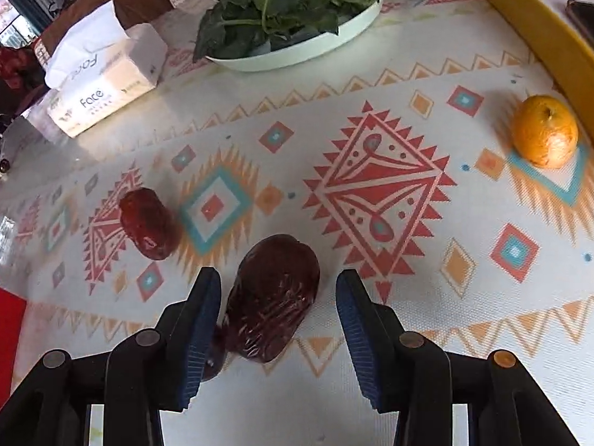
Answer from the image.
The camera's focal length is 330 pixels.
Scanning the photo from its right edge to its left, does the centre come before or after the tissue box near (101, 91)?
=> Before
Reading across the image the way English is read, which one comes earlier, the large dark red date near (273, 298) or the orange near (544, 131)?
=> The large dark red date
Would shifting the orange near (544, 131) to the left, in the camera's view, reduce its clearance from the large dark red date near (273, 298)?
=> Yes
